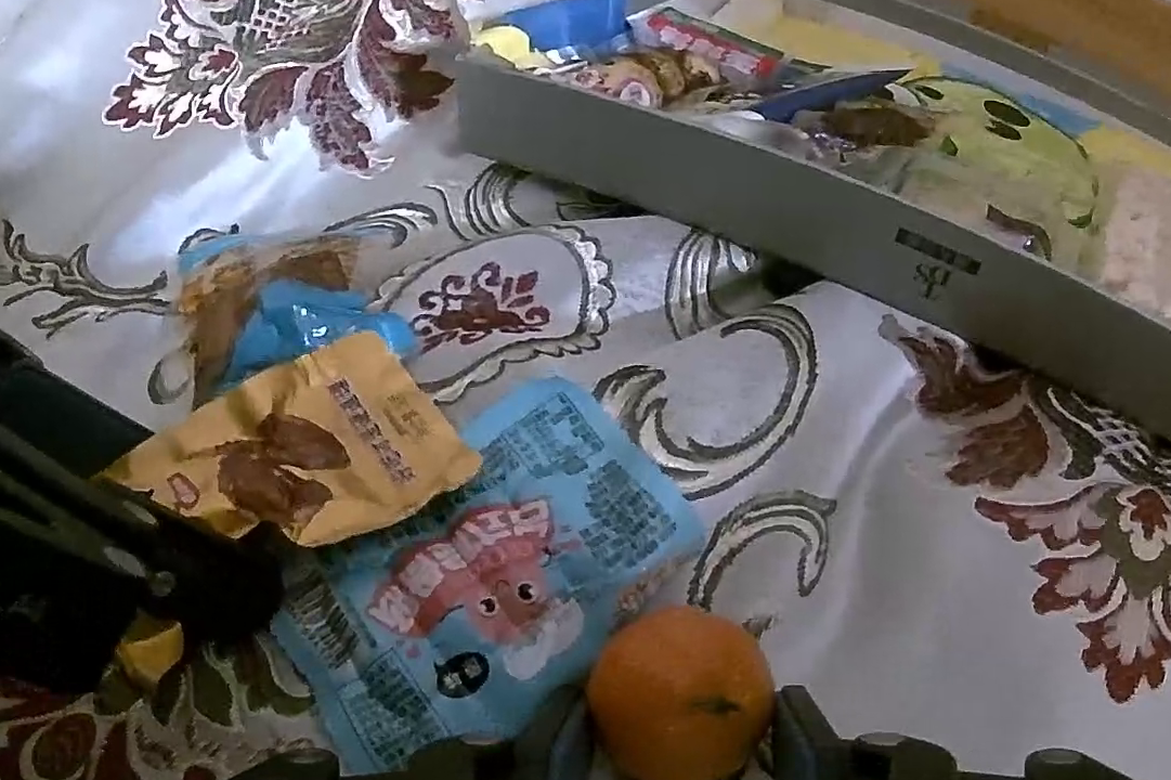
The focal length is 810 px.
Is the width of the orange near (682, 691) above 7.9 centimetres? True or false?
False.

